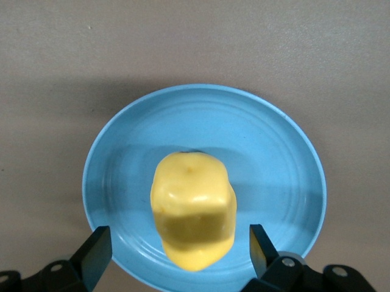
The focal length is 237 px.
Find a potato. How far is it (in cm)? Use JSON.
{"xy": [193, 209], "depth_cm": 16.7}
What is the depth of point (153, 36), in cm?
18.1
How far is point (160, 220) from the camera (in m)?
0.174
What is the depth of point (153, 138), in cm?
19.8
